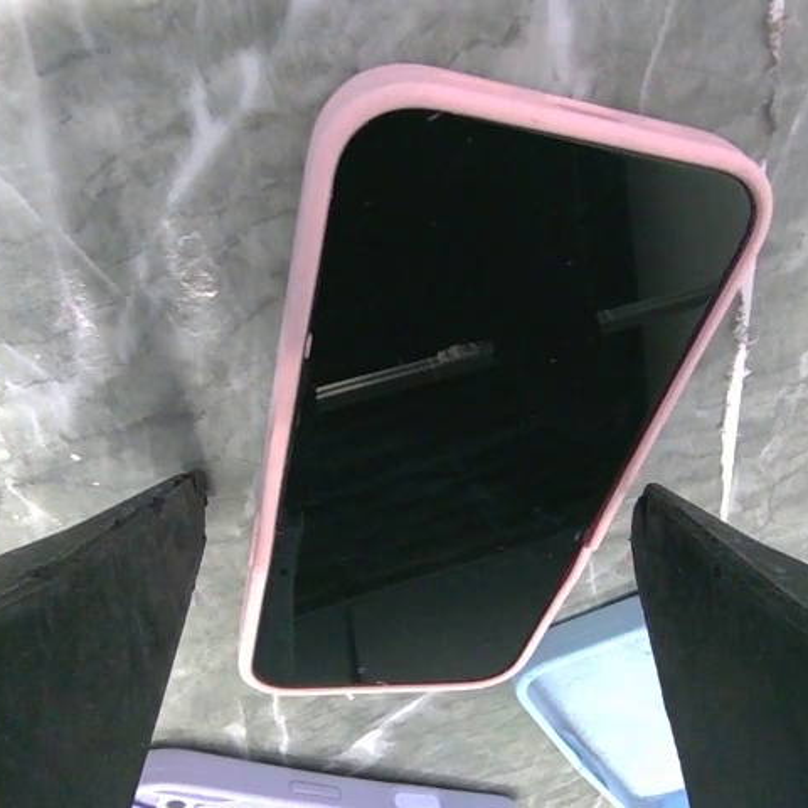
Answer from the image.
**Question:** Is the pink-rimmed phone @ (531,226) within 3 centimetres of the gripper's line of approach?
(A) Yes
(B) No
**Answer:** (B) No

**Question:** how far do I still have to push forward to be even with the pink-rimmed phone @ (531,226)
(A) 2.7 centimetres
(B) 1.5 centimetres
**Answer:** (B) 1.5 centimetres

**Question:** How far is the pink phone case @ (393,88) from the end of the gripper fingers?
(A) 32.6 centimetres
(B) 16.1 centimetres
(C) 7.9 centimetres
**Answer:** (C) 7.9 centimetres

